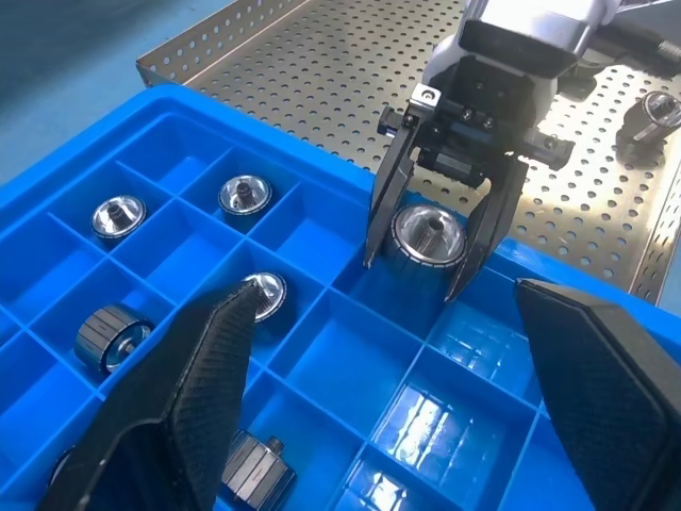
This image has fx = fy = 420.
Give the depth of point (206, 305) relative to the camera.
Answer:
82 mm
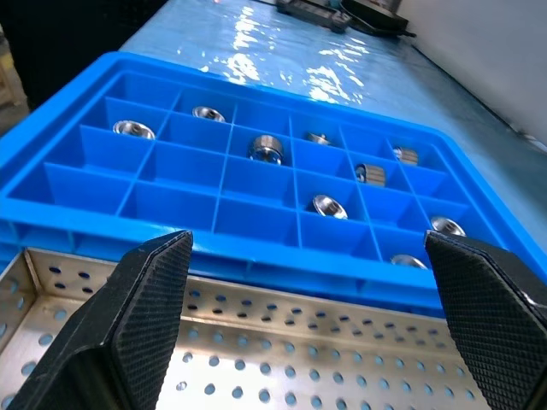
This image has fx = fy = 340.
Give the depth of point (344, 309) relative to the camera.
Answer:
190 mm
